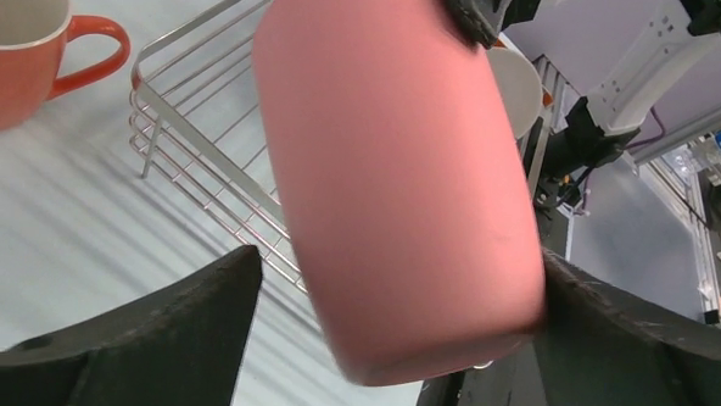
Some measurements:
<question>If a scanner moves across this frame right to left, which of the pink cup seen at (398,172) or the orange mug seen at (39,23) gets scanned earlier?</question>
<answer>the pink cup</answer>
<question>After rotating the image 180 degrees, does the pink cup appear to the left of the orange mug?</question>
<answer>yes</answer>
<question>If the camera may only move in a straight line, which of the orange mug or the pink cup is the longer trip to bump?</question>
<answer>the orange mug</answer>
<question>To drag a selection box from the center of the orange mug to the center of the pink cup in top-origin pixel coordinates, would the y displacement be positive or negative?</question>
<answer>positive</answer>
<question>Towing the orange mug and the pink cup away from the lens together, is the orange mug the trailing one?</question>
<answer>no</answer>
